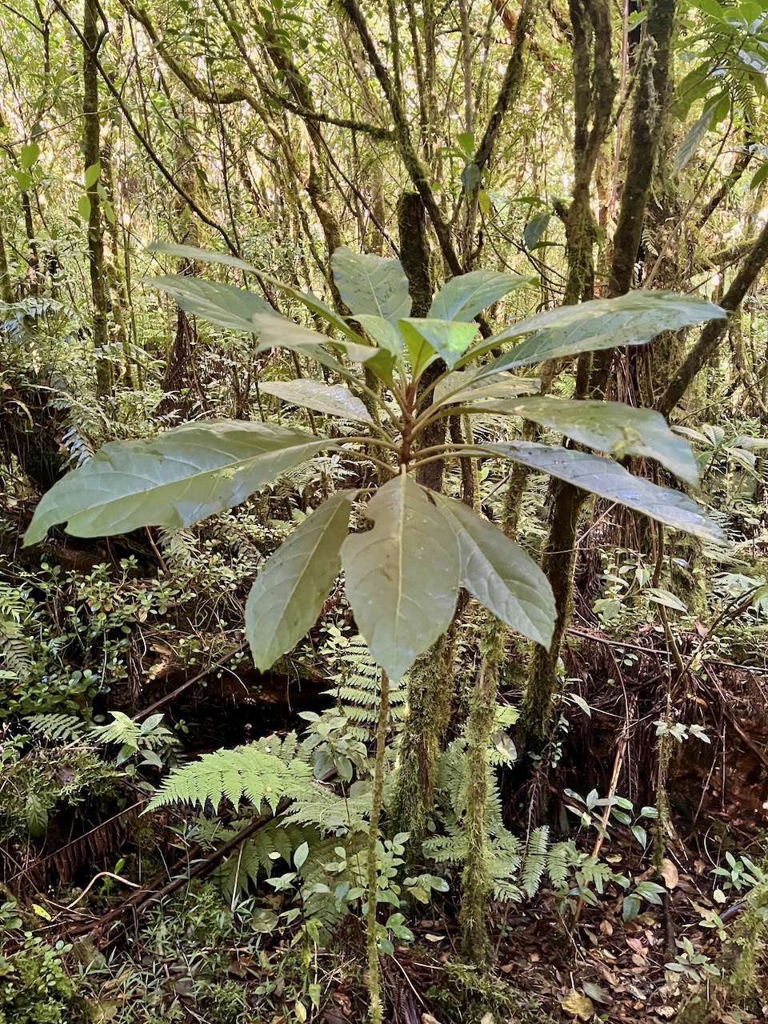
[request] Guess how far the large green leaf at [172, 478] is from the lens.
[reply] It's 76.7 centimeters away.
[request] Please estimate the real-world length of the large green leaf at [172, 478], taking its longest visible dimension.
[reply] close to 33.7 centimeters
